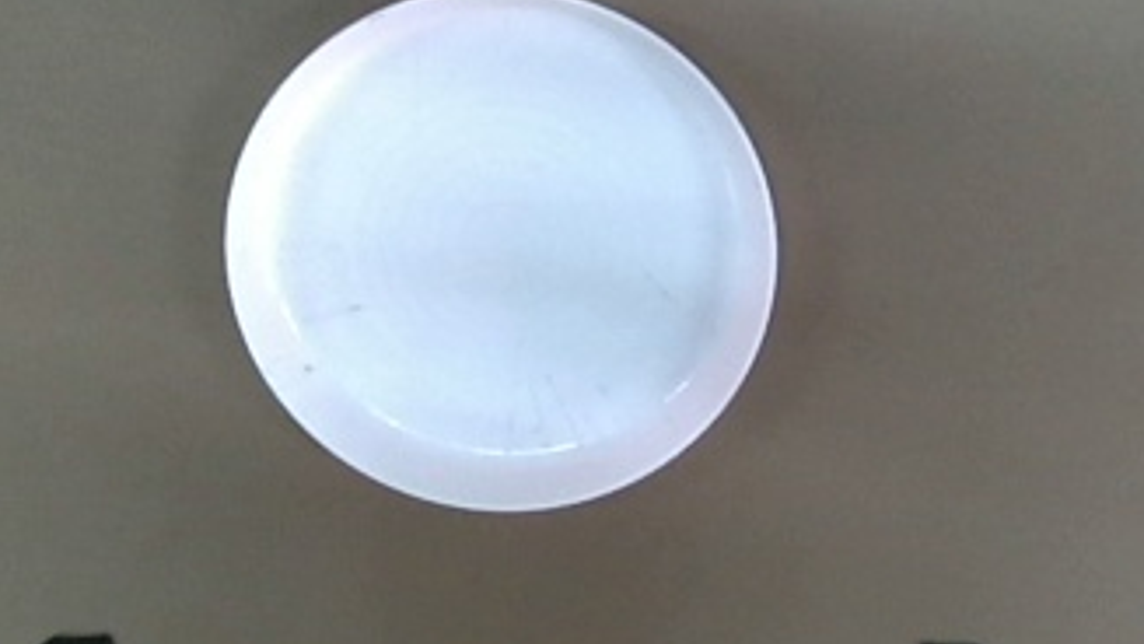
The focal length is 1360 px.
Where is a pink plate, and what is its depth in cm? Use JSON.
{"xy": [505, 253], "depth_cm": 46.9}
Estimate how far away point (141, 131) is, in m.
0.46
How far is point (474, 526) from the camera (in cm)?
49.8
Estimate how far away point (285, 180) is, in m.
0.46
